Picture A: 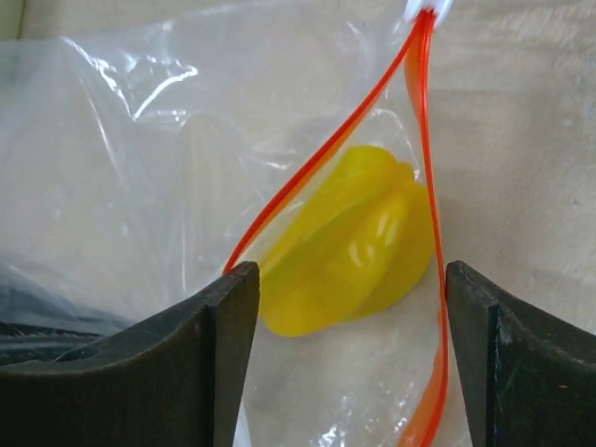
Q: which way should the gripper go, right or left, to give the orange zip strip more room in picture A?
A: left
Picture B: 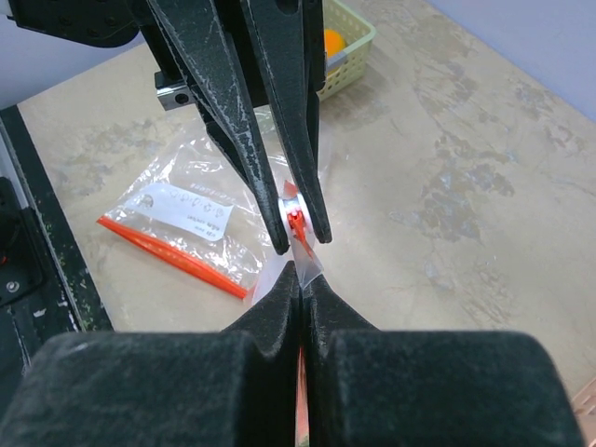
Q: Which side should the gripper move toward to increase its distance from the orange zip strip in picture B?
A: right
